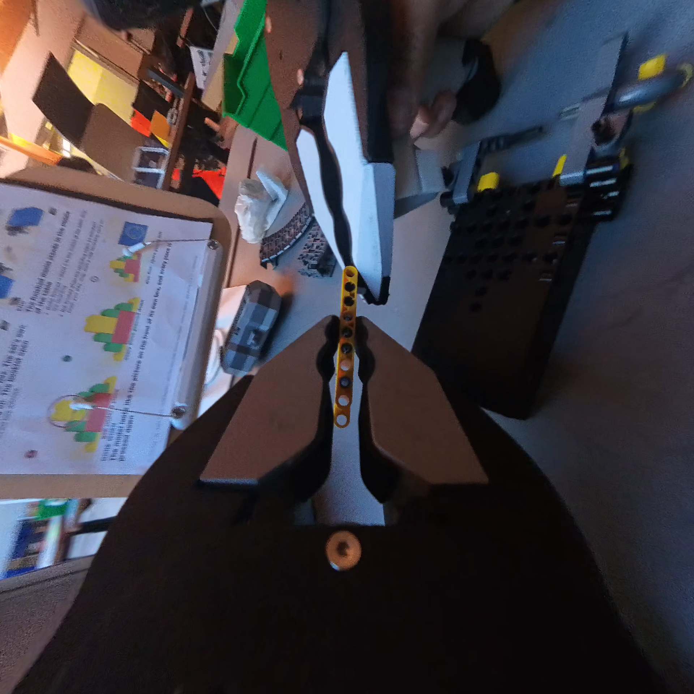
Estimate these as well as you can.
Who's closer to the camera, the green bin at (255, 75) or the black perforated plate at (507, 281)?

That would be the black perforated plate.

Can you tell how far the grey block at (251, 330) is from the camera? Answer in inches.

Its depth is about 12.1 inches.

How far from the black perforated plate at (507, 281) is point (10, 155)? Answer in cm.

Around 768.1 centimeters.

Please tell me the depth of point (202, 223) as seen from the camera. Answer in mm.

Close to 350 millimeters.

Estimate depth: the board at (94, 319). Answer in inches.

11.6 inches, roughly.

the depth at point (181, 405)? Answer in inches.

Estimated at 11.1 inches.

